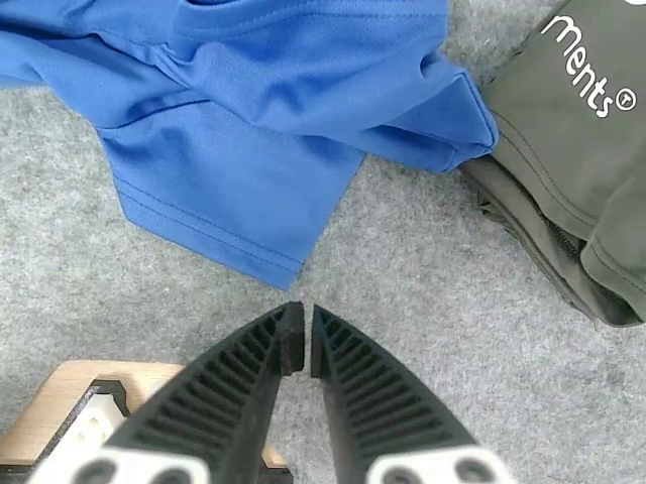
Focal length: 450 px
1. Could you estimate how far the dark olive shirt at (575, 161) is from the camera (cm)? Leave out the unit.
24.0
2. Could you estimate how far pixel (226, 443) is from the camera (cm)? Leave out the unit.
8.3
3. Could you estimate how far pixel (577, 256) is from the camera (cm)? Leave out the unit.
24.4
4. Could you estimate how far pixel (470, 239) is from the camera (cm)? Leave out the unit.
26.0
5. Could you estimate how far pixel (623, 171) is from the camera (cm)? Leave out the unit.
25.2
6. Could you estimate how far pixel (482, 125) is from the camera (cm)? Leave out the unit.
19.4
